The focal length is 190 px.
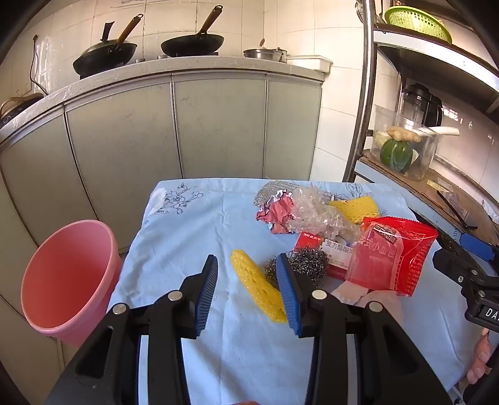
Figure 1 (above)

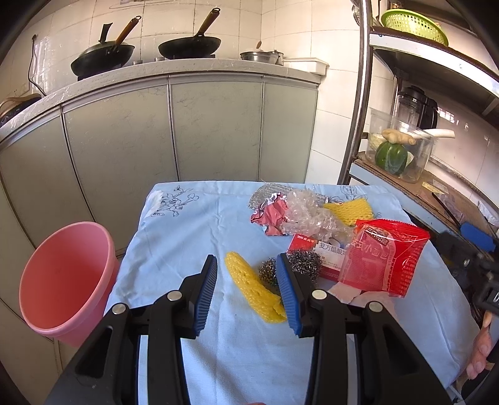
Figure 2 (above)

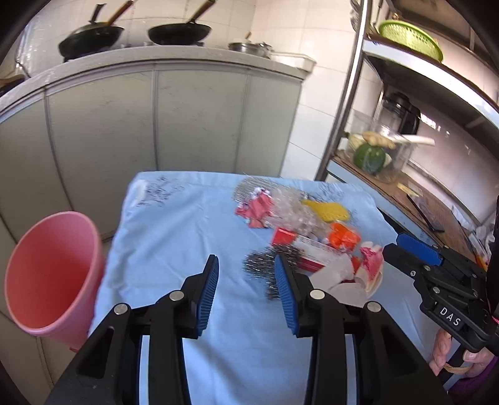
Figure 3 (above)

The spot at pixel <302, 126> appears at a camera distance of 98.1 cm.
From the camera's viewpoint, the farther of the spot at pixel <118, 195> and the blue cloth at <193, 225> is the spot at pixel <118, 195>.
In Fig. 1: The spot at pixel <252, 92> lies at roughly 67.7 cm from the camera.
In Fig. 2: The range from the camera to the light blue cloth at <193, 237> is 26.4 cm.
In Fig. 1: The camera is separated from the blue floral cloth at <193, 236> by 25.7 cm.
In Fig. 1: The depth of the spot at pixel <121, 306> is 6.4 cm.
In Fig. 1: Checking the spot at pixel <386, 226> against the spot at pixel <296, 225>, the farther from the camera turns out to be the spot at pixel <296, 225>.
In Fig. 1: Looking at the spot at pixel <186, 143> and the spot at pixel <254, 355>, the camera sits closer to the spot at pixel <254, 355>.
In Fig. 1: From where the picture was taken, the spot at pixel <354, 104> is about 72.6 cm away.
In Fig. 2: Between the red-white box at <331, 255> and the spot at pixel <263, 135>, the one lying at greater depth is the spot at pixel <263, 135>.
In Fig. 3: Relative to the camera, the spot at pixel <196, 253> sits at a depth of 24.0 cm.
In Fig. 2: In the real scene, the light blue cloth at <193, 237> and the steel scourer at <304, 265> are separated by 15.8 cm, point to point.
